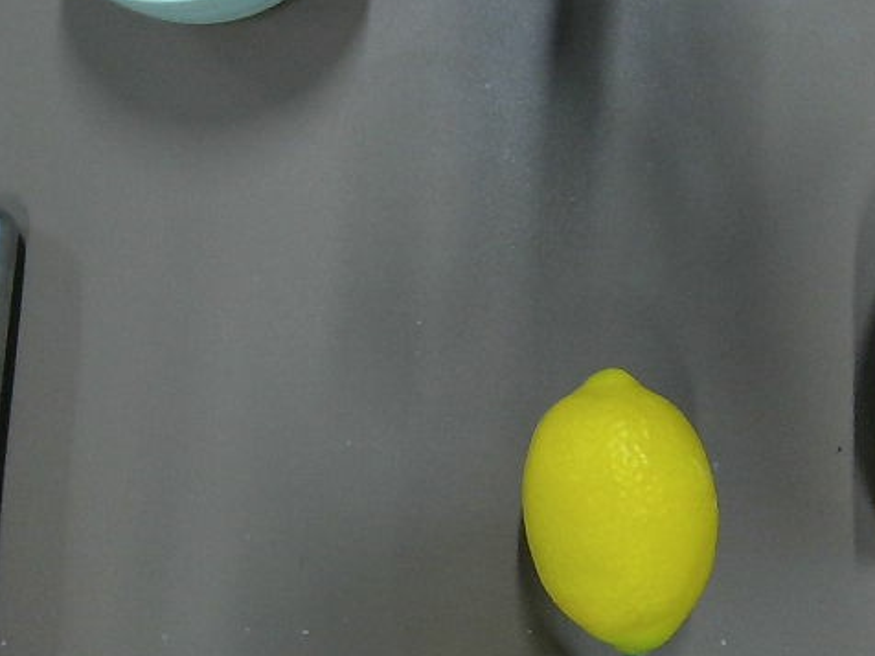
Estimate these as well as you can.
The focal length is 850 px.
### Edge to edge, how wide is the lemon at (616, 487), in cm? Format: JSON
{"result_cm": 7.0}

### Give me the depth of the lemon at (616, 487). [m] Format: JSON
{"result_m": 0.263}

